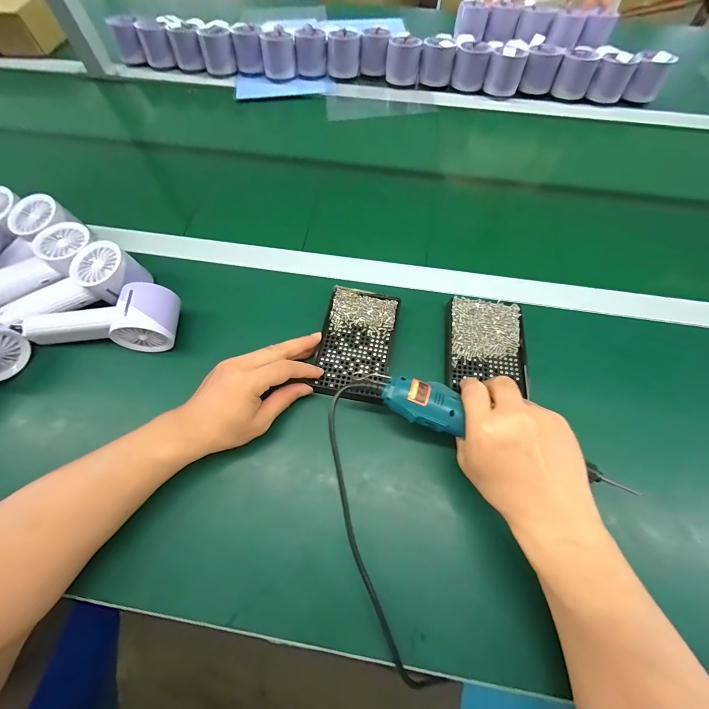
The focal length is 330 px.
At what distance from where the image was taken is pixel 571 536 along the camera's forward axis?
0.769 ft

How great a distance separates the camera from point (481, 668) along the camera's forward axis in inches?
10.92

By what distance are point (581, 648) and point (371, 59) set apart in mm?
922

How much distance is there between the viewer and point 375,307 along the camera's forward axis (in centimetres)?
41.3

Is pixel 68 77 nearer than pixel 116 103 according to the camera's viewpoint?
Yes

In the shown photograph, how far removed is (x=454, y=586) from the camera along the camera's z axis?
30.1 cm

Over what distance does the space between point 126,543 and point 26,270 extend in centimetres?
34.9

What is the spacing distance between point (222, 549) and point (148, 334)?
9.61 inches

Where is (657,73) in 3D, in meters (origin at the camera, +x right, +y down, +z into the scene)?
(0.554, -0.514, 0.599)

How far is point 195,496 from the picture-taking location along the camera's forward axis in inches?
12.98

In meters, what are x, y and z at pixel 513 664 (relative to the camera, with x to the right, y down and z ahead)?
(0.132, 0.258, 0.273)

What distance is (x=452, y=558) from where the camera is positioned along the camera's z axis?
0.307 meters

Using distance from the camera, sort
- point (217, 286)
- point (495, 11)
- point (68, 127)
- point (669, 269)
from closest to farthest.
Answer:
point (217, 286) → point (495, 11) → point (68, 127) → point (669, 269)

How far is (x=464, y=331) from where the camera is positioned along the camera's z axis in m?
0.396

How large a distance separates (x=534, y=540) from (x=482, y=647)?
4.73 inches

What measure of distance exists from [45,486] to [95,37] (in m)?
0.854

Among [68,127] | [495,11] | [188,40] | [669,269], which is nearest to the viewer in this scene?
[188,40]

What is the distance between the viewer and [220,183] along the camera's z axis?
2.573 ft

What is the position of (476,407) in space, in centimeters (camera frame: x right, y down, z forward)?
(10.5, 4.5, 28.2)

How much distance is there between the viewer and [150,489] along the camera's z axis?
309mm

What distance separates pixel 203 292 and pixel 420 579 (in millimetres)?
400

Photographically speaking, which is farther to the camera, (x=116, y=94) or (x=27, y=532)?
(x=116, y=94)
